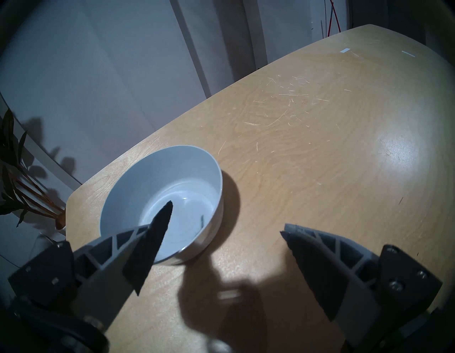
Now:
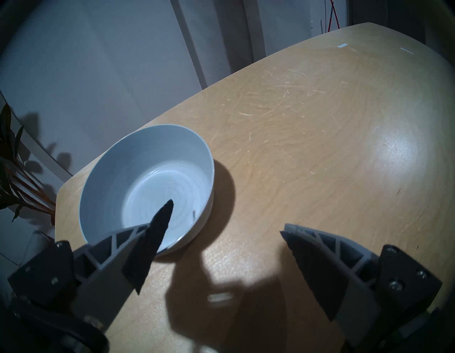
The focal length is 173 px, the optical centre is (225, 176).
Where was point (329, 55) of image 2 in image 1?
[332, 61]
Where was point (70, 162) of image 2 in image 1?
[74, 167]
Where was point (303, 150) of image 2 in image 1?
[310, 160]
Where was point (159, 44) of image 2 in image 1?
[162, 49]
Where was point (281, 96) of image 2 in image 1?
[286, 105]
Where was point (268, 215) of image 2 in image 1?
[278, 225]
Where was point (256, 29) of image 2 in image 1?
[257, 32]
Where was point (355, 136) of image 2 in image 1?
[359, 146]
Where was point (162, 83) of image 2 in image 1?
[165, 88]
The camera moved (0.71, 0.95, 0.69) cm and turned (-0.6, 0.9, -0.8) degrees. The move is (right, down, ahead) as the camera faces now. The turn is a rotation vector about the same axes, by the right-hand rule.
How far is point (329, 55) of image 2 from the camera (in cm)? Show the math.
Match in image 1: (332, 61)
Lens distortion: too large to triangulate
Estimated depth ≈ 31.2 cm
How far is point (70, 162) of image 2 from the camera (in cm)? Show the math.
Match in image 1: (74, 167)
Lens distortion: too large to triangulate
Estimated depth ≈ 120.8 cm
